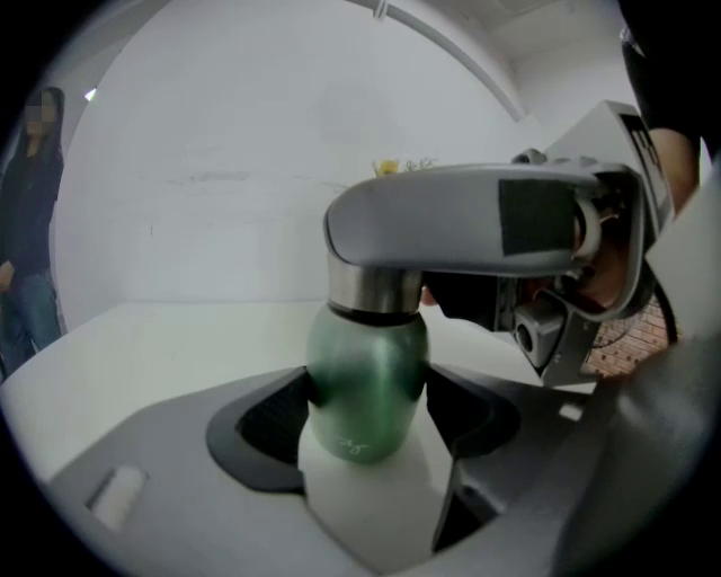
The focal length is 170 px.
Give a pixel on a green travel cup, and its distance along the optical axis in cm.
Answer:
(367, 371), 8.4 cm

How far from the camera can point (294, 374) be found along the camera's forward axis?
0.09 m

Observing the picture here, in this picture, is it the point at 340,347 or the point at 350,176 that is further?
the point at 350,176

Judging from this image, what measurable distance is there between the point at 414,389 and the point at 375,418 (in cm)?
2.9

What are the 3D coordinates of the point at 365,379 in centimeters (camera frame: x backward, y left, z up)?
(-8.4, -0.2, -4.9)

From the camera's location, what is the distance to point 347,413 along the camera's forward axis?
90 millimetres

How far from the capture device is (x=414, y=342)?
89mm

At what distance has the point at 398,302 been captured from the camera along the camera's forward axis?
0.09 meters

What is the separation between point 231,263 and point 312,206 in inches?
8.84

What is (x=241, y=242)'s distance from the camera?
321 millimetres

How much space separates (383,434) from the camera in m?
0.09

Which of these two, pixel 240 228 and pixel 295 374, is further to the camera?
pixel 240 228

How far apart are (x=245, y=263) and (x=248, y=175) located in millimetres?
197

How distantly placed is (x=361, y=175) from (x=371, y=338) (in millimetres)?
442

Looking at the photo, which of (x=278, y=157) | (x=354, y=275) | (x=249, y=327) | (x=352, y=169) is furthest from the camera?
(x=352, y=169)

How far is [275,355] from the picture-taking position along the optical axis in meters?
0.21

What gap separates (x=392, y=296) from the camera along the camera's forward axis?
8.4 centimetres

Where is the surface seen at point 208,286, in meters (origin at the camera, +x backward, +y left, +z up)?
(-0.308, 0.347, 0.001)
